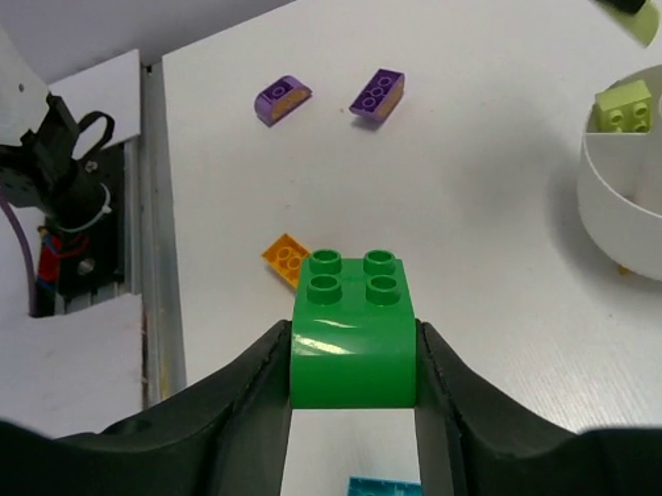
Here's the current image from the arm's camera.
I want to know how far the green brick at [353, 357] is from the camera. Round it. 13 centimeters
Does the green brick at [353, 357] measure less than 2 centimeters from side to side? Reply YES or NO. NO
